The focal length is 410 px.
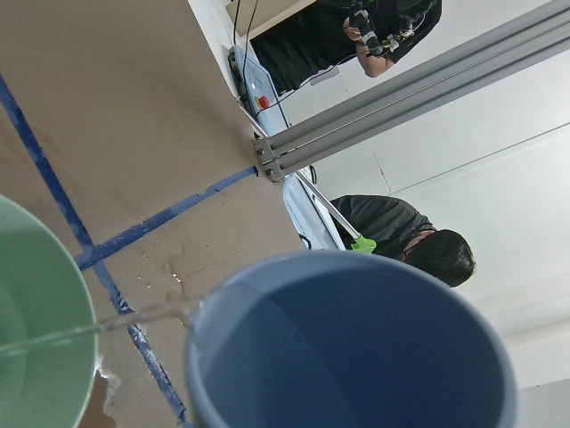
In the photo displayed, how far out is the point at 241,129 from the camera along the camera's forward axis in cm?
59.9

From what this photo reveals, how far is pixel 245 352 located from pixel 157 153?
0.25 metres

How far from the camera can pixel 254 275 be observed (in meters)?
0.18

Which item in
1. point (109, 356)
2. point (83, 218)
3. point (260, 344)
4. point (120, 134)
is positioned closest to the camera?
point (260, 344)

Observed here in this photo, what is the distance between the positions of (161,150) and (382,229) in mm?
1246

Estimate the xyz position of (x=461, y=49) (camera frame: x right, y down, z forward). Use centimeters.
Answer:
(22.0, -20.4, 51.5)

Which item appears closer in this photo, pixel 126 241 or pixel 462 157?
pixel 126 241

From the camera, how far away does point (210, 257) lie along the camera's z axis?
0.40 m

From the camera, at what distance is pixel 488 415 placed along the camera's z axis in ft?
0.50

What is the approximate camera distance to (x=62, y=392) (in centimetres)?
18.2

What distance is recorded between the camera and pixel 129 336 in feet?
0.89

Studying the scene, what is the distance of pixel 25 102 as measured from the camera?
10.38 inches

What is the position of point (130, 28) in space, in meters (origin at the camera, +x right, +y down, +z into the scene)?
(-0.160, -0.188, 0.422)

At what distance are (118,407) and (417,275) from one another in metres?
0.19

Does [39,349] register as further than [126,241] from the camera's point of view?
No

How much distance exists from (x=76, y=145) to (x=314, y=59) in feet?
4.63

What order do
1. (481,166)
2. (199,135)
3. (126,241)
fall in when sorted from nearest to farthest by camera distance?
(126,241) < (199,135) < (481,166)

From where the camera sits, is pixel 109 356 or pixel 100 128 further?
pixel 100 128

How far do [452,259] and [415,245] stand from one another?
0.439ft

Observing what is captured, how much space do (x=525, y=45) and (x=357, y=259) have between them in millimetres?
454

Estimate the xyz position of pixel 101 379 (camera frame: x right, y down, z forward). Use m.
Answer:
(-0.107, 0.097, 0.239)

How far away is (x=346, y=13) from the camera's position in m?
1.46

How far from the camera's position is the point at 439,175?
94.23 inches
